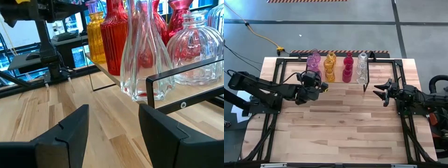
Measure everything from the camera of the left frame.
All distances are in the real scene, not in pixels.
Q1. How far off is the spot at pixel column 50, row 97 from the spot at pixel column 71, row 92? Use a full sentence.
A1. The estimated distance from the spot at pixel column 50, row 97 to the spot at pixel column 71, row 92 is 3.2 in.

Q2. How far does the spot at pixel column 99, row 153 lie from the point of view of this shot? Use a full sentence.
A2. In camera coordinates, the spot at pixel column 99, row 153 has a depth of 11.8 in.

Q3. Measure the straight-line distance from the spot at pixel column 52, row 160 to the spot at pixel column 95, row 16. Use a full sentence.
A3. From the spot at pixel column 52, row 160 to the spot at pixel column 95, row 16 it is 13.5 in.

Q4. What depth would a depth sensor at the camera report for the spot at pixel column 52, row 160? Use a full sentence.
A4. The spot at pixel column 52, row 160 lies at roughly 1.7 in from the camera.

